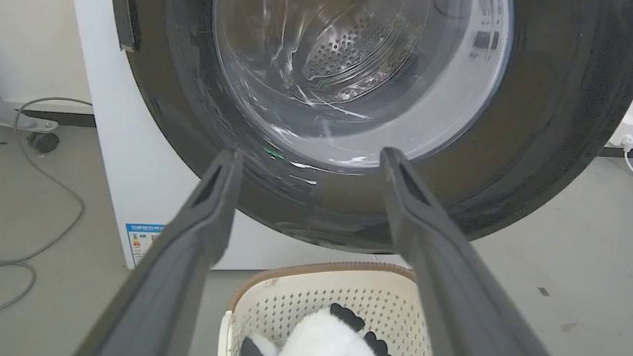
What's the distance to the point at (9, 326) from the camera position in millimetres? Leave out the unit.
564
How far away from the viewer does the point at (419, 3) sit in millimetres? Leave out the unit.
432
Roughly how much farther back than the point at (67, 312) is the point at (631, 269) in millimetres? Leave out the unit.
233
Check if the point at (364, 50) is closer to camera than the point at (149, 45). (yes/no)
no
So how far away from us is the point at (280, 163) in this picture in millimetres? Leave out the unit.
482
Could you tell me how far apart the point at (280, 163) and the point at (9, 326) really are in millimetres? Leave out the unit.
517
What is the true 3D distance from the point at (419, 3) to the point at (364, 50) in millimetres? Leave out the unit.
93
